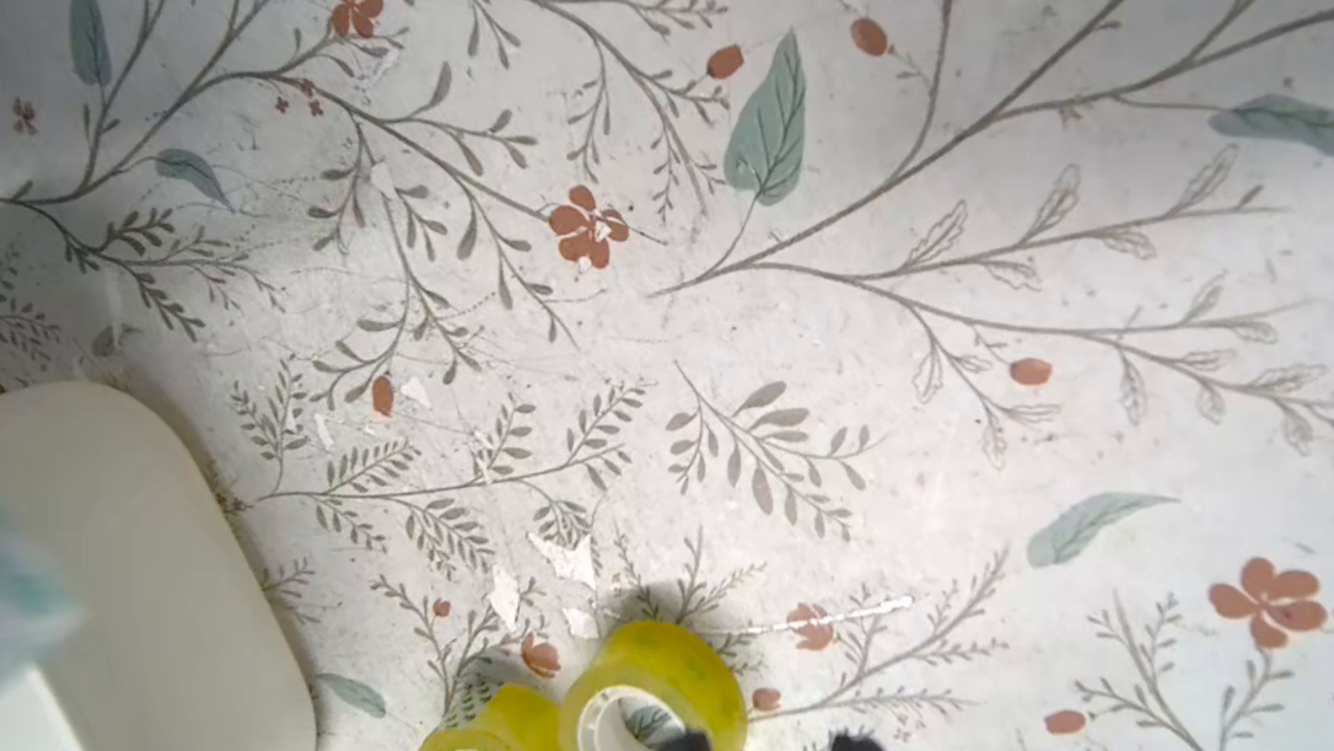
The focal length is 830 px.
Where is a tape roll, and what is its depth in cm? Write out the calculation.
Location: (659, 681)
Edges: (561, 739), (737, 683)
Apparent size = sqrt((737 - 561)**2 + (739 - 683)**2) = 185 px
Real size ~ 4.7 cm
Depth = focal length * real size / apparent size = 830 * 4.7 / 185 = 21.1 cm
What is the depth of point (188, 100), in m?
0.22
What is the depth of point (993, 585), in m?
0.19
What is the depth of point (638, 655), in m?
0.21
